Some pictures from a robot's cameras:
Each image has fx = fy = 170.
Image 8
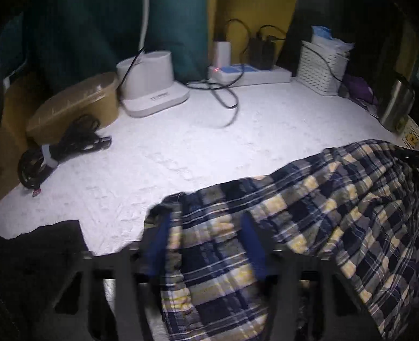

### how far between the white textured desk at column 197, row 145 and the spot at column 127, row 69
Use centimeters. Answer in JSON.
{"estimate_cm": 16.4}

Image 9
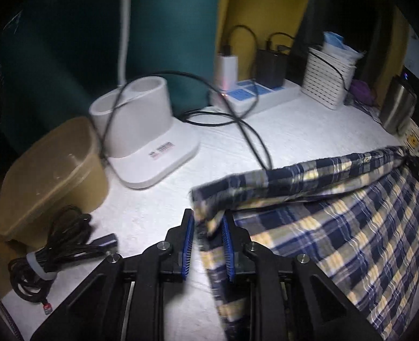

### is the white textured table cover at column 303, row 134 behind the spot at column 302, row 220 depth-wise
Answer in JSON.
{"estimate": true}

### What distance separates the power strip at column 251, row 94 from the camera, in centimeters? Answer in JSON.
{"estimate_cm": 23.0}

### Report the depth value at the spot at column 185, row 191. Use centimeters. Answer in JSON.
{"estimate_cm": 15.6}

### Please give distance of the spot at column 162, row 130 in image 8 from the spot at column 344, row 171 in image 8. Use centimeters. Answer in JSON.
{"estimate_cm": 21.5}

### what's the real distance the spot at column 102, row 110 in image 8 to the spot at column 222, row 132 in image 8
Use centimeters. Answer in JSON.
{"estimate_cm": 16.3}

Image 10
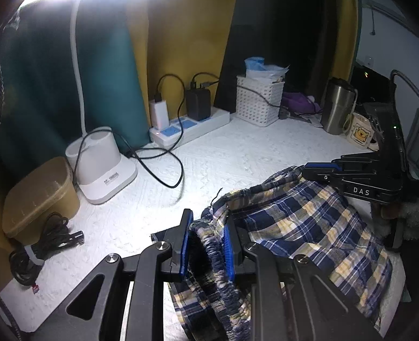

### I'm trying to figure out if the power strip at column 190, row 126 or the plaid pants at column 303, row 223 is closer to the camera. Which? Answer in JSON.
{"estimate": "plaid pants"}

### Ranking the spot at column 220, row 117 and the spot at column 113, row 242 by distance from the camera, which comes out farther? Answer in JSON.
{"estimate": "spot at column 220, row 117"}

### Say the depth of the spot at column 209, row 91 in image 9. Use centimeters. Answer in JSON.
{"estimate_cm": 23.1}

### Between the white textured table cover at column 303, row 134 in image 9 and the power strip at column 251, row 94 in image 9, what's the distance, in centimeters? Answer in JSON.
{"estimate_cm": 9.9}

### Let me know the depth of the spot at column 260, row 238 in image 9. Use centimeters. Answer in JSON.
{"estimate_cm": 11.9}

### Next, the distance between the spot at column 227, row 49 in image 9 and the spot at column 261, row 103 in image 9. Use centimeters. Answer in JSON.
{"estimate_cm": 10.2}

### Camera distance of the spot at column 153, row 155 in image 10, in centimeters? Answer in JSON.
{"estimate_cm": 29.8}

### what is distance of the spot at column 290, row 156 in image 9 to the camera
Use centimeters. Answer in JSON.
{"estimate_cm": 18.5}

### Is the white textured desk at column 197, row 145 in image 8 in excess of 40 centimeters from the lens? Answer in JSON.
{"estimate": false}

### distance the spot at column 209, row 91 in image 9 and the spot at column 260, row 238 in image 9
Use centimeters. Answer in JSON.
{"estimate_cm": 21.1}

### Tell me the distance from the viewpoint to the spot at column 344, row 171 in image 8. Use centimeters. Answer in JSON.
{"estimate_cm": 13.2}

